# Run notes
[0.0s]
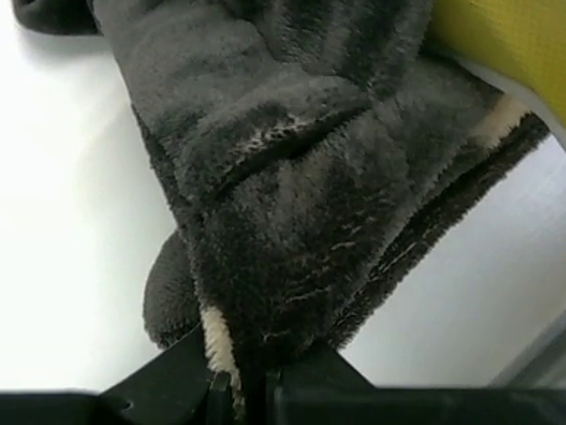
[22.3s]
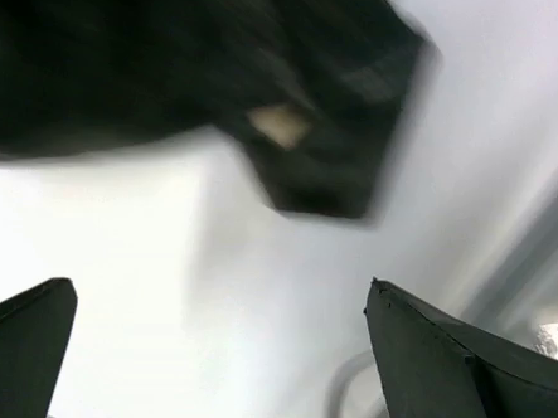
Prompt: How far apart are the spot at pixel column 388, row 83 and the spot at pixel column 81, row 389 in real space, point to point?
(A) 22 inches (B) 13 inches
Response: B

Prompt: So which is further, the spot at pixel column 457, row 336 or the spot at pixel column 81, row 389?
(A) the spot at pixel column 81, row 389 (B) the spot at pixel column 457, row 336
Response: A

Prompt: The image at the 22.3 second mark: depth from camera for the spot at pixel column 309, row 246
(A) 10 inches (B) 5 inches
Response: A

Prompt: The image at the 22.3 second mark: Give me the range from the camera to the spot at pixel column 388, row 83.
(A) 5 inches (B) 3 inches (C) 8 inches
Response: C

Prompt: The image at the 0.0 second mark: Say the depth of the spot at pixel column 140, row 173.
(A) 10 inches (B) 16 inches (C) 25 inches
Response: B

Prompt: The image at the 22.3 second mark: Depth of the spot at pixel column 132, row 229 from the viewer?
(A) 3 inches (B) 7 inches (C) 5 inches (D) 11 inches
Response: D

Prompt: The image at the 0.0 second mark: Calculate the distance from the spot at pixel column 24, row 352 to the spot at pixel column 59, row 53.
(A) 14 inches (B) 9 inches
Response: B

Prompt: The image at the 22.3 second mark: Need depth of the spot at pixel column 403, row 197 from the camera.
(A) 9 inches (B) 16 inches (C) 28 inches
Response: A

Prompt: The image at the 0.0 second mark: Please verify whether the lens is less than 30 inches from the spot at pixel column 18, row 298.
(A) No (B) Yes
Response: B

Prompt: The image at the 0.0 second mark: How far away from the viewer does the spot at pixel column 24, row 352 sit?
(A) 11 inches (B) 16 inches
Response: B

